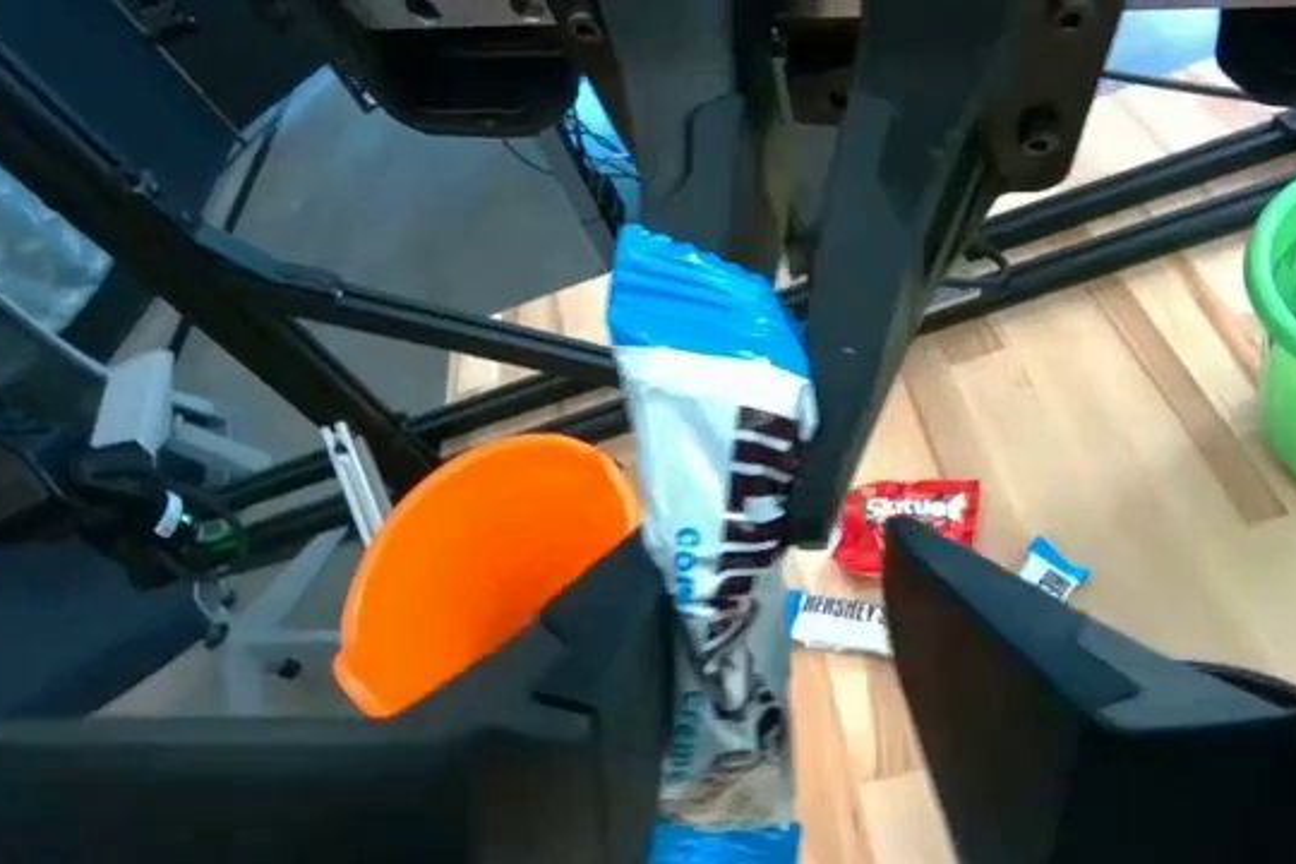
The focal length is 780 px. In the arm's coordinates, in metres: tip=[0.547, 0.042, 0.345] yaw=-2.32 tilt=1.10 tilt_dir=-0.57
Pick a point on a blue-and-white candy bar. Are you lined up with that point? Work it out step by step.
Blue-and-white candy bar: at (714, 519)
Where the gripper would land if it went straight down: (804, 559)
Gap right in the picture ~ -0.004 m
Gap up in the picture ~ -0.009 m (measured parallel to the ground, though from here the point appears above the landing spot)
Picture right, in the arm's axes = (cos(yaw), sin(yaw)) = (cos(-2.32), sin(-2.32)) = (-0.681, -0.732)
Picture up, in the arm's axes = (-sin(yaw), cos(yaw)) = (0.732, -0.681)
Move = gap right * picture right + gap up * picture up = -0.004 * (-0.681, -0.732) + (-0.009) * (0.732, -0.681) = (-0.004, 0.009) m
New position = tip + move = (0.547, 0.042) + (-0.004, 0.009) = (0.543, 0.051) m
Distance to move = sqrt((-0.004)**2 + 0.009**2) = 0.010 m
Lined up (within 0.02 m)? 0.010 < 0.02, so yes
